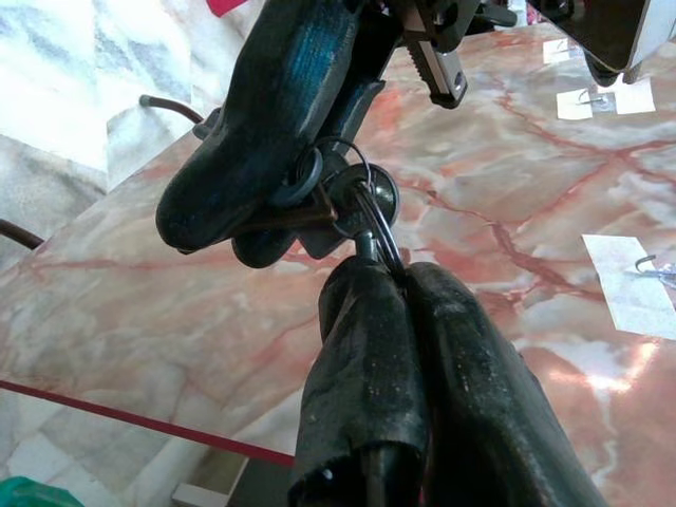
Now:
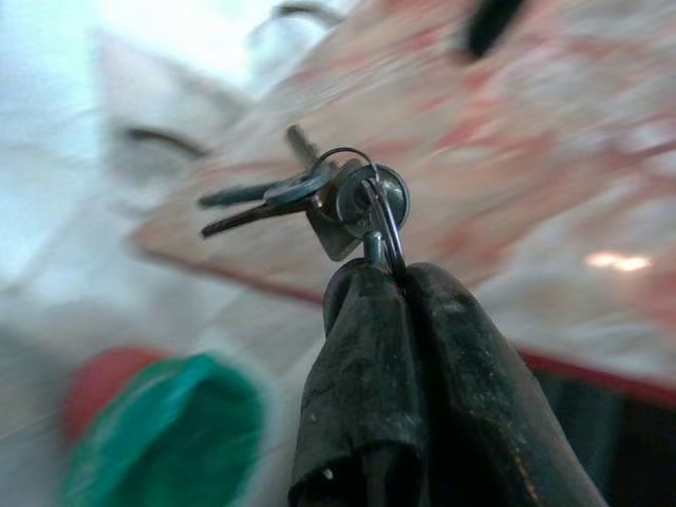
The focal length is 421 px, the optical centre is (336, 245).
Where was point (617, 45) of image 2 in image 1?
[447, 205]
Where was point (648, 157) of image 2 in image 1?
hidden
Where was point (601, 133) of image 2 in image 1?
hidden
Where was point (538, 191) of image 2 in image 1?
hidden
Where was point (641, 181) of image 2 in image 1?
hidden
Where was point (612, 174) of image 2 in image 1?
hidden
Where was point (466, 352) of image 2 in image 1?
on the gripper
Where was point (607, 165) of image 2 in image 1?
hidden
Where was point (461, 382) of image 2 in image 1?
on the gripper
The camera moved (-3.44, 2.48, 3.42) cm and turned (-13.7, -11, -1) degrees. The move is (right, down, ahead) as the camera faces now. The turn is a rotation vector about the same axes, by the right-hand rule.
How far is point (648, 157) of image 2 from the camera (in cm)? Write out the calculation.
Same point in image 1: hidden, so can't triangulate
Depth by eye ≈ 23.9 cm
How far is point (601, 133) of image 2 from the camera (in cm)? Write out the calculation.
Same point in image 1: hidden, so can't triangulate
Depth by eye ≈ 26.3 cm
